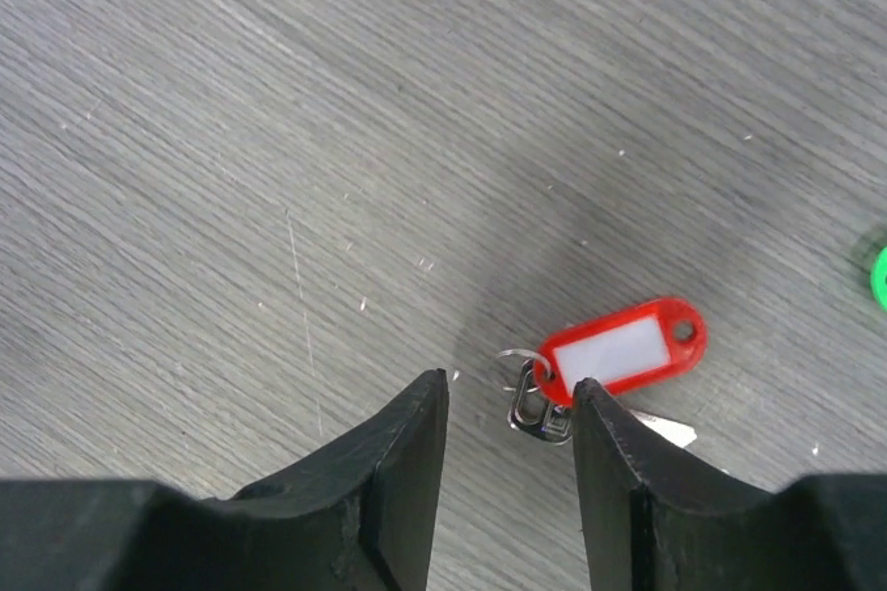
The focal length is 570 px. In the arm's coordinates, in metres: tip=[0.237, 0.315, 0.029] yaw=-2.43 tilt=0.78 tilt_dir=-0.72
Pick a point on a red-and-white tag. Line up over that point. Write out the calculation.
Red-and-white tag: at (638, 346)
Going straight down, the gripper lands at: (515, 377)
Error right in the image ~ 0.034 m
Error up in the image ~ 0.010 m
Image right, in the arm's axes = (cos(yaw), sin(yaw)) = (cos(-2.43), sin(-2.43)) = (-0.757, -0.653)
Image up, in the arm's axes = (-sin(yaw), cos(yaw)) = (0.653, -0.757)
Move = error right * image right + error up * image up = 0.034 * (-0.757, -0.653) + 0.010 * (0.653, -0.757) = (-0.019, -0.030) m
Target = tip + move = (0.237, 0.315) + (-0.019, -0.030) = (0.218, 0.285) m
Distance to move = sqrt((-0.019)**2 + (-0.030)**2) = 0.036 m
Lined up before the move (within 0.02 m)? 0.036 >= 0.02, so no
